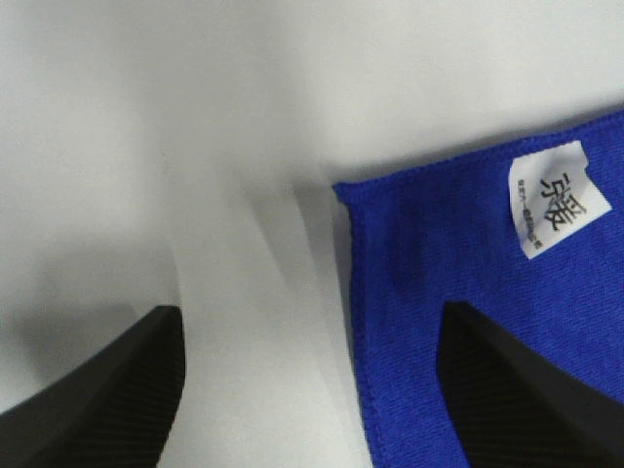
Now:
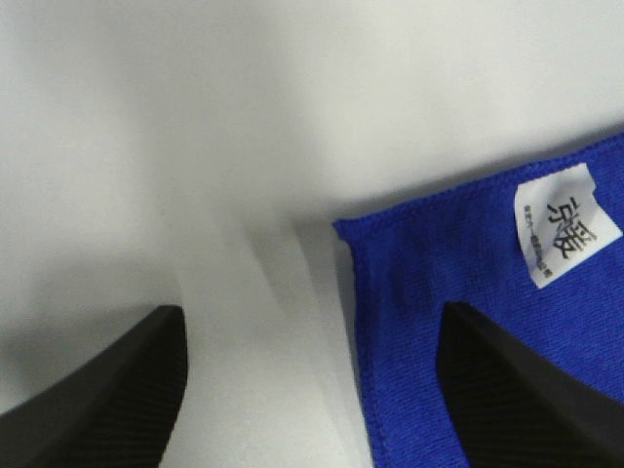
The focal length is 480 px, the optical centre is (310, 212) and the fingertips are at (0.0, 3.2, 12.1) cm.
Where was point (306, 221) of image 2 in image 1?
[306, 184]
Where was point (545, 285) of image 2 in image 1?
[535, 256]
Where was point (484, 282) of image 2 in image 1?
[476, 252]
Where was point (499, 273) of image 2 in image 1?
[491, 244]
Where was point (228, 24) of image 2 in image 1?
out of view
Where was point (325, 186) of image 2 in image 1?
[324, 152]
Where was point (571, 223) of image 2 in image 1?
[563, 197]
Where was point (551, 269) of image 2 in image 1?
[541, 240]
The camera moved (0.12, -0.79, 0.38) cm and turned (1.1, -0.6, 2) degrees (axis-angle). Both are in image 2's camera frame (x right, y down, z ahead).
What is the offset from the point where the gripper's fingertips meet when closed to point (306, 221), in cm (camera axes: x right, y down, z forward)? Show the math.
Match in image 1: (306, 184)
Lens distortion: small
Corrected for the turn = (306, 184) rotated by (-1.1, 0.6, -2) degrees = (310, 193)
Parallax in y = 193 − 221 = -28 px
Pixels from centre = 193 − 212 = -19 px
Depth = (focal length × move down − pixels from centre × move ahead) ÷ parallax = (480 × (-0.79) − (-19) × 0.38) ÷ (-28) = (-379.2 − (-7.22)) ÷ (-28) = -371.98 ÷ (-28) = 13.3 cm
Right of the camera = (x − centre x) × depth ÷ focal length = (306 − 310) × 13.3 ÷ 480 = -0.1 cm
Down from the camera = (y − centre y) × depth ÷ focal length = (221 − 212) × 13.3 ÷ 480 = 0.2 cm
From the fingertips = (right, down, depth) − fingertips = (-0.1, 0.2, 13.3) − (0.0, 3.2, 12.1) = (-0.1, -3.0, 1.2) cm
Between the fingers? no
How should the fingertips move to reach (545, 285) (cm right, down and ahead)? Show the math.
Match in image 1: (535, 256)
Lens distortion: small
Corrected for the turn = (535, 256) rotated by (-1.1, 0.6, -2) degrees = (543, 258)
Parallax in y = 258 − 285 = -27 px
Pixels from centre = 258 − 212 = 46 px
Depth = (focal length × move down − pixels from centre × move ahead) ÷ parallax = (480 × (-0.79) − 46 × 0.38) ÷ (-27) = (-379.2 − 17.48) ÷ (-27) = -396.68 ÷ (-27) = 14.7 cm
Right of the camera = (x − centre x) × depth ÷ focal length = (545 − 310) × 14.7 ÷ 480 = 7.2 cm
Down from the camera = (y − centre y) × depth ÷ focal length = (285 − 212) × 14.7 ÷ 480 = 2.2 cm
From the fingertips = (right, down, depth) − fingertips = (7.2, 2.2, 14.7) − (0.0, 3.2, 12.1) = (7.2, -1.0, 2.6) cm
Between the fingers? no
